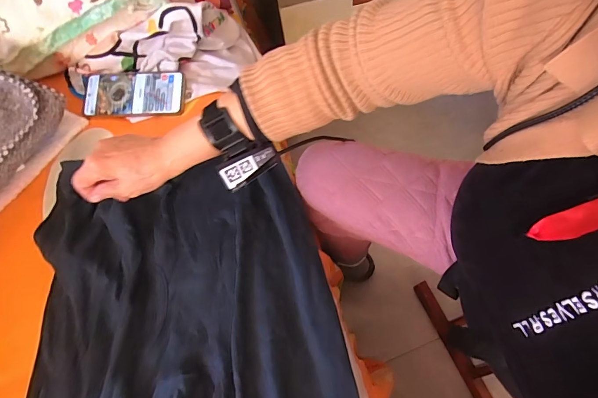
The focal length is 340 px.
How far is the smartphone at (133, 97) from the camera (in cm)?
57.0
